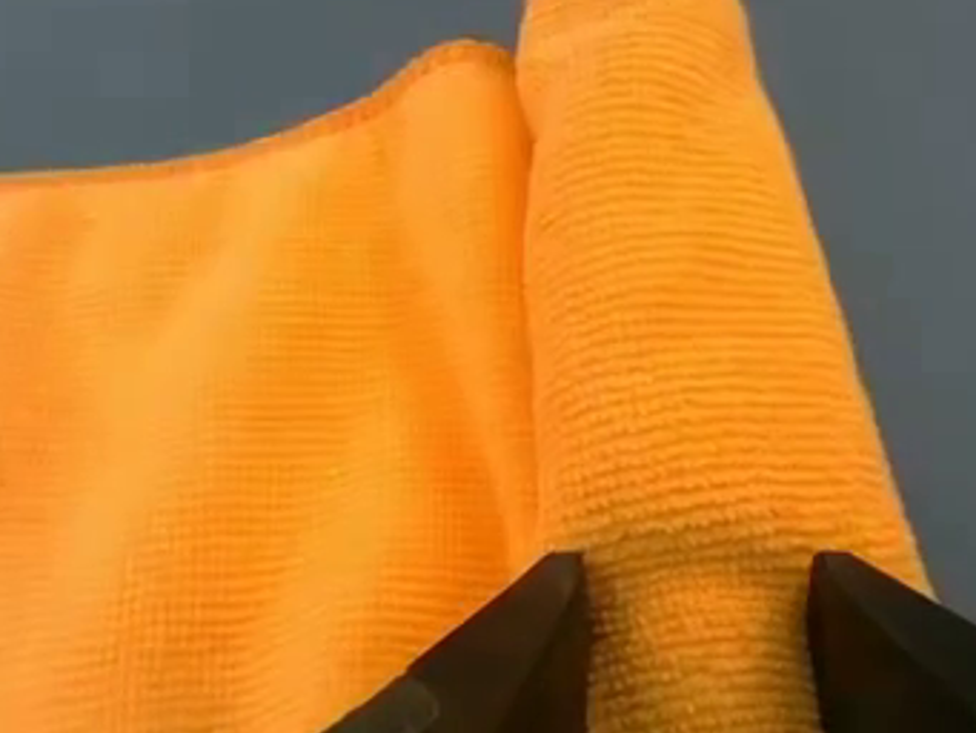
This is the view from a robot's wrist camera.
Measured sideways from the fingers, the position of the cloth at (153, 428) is 7.8 cm to the left.
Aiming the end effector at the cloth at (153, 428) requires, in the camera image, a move up.
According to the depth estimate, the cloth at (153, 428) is 13.7 cm from the camera.
